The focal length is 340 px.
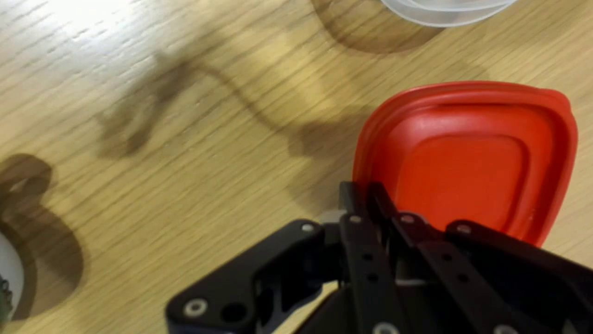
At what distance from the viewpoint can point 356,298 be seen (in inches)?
3.13

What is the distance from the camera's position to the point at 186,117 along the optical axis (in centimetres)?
24.2

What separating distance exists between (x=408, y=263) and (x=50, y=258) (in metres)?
0.277

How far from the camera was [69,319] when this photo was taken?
0.944 ft

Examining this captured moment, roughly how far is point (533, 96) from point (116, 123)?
24.5cm

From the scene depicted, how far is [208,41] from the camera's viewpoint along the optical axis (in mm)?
225

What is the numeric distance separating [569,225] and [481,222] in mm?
281

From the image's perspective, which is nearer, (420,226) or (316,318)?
(316,318)

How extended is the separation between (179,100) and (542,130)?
217mm

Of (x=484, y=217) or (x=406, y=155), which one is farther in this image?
(x=484, y=217)

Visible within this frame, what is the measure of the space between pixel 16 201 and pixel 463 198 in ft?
0.968

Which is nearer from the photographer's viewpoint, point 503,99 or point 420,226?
point 420,226

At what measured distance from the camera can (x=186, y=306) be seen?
0.084m

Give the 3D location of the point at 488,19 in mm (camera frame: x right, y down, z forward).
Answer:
(145, -114, 262)

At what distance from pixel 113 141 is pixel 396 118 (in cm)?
19.2

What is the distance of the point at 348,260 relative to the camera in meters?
0.097

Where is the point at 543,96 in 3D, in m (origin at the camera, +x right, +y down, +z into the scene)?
(0.113, -0.033, 0.157)

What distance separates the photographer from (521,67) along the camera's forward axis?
0.288 meters

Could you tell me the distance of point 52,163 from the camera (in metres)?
0.234

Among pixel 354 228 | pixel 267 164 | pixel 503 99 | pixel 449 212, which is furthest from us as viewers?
pixel 267 164

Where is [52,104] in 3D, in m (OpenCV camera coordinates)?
(-0.160, -0.041, 0.220)

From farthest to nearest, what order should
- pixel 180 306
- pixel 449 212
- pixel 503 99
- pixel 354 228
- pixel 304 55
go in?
pixel 304 55
pixel 449 212
pixel 503 99
pixel 354 228
pixel 180 306

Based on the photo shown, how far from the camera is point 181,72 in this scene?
22.9cm
